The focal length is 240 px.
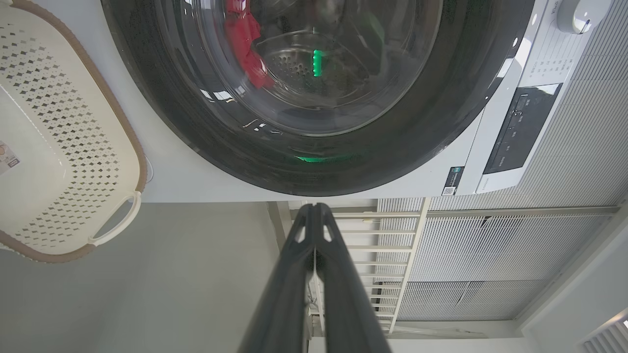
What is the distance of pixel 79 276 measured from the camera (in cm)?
40.7

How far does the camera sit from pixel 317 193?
0.39 metres

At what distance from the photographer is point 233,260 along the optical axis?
1019 mm

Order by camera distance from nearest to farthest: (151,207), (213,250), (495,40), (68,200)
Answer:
1. (495,40)
2. (68,200)
3. (151,207)
4. (213,250)

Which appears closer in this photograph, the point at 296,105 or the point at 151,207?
the point at 296,105

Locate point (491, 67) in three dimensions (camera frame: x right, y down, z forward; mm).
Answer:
(210, -124, 275)

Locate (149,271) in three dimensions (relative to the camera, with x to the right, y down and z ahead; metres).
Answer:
(-0.401, 0.243, 0.570)

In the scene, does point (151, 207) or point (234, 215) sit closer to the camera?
point (151, 207)

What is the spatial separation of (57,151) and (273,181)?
1.207 feet

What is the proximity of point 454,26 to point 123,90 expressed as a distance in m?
0.47

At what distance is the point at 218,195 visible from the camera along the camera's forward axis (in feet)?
1.53

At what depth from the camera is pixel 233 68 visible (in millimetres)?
345

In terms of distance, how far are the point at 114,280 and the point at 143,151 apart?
29.1 cm

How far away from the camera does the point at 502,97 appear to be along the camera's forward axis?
33.8 centimetres

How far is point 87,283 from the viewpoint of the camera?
0.42 metres

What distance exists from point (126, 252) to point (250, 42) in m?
0.51

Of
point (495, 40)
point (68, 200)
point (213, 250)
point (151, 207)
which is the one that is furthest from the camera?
point (213, 250)

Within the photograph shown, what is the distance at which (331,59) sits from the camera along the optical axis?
14.55 inches

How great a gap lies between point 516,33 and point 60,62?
57.7cm

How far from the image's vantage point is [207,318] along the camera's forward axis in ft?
2.63

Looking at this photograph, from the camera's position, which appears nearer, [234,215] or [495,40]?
[495,40]

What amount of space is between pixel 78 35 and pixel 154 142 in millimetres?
176

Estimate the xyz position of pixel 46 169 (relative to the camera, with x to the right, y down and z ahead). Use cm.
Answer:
(-43.5, -0.5, 36.5)
